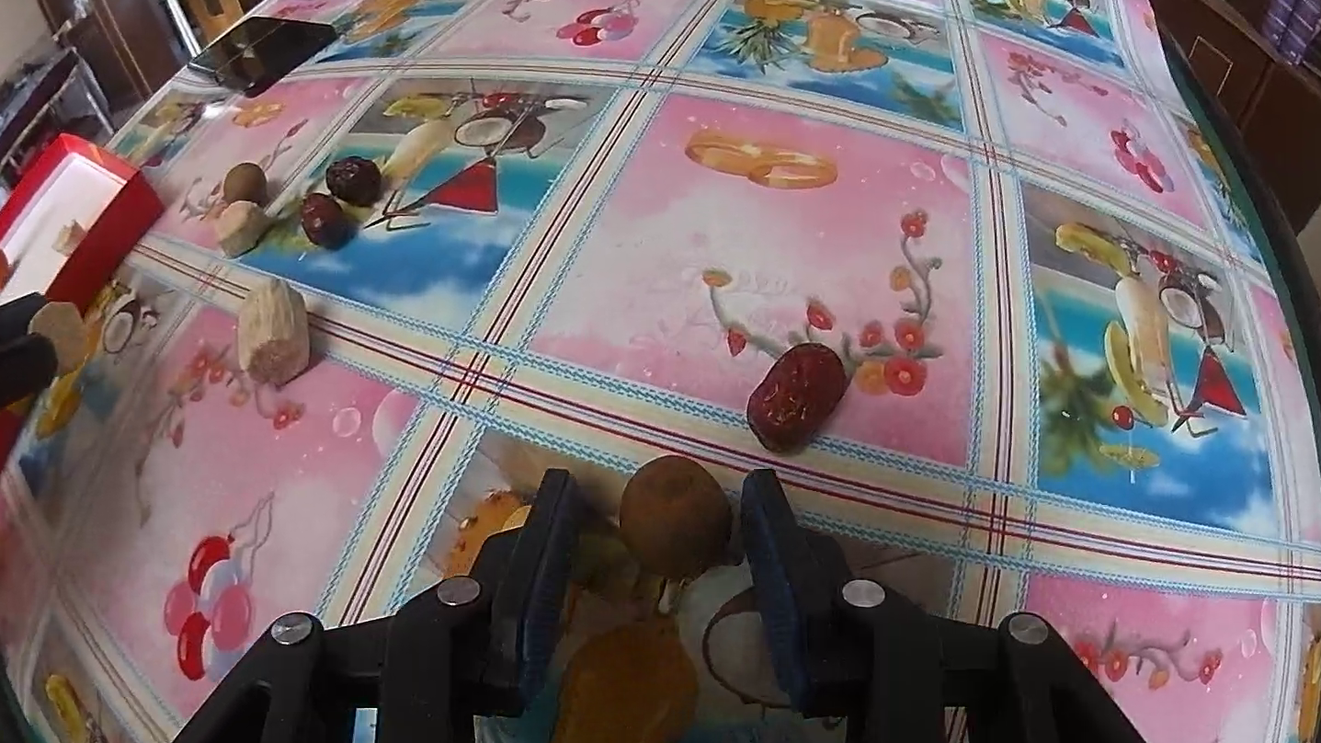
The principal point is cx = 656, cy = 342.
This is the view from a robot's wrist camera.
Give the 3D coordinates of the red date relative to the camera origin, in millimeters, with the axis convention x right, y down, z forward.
(32, 12, 125)

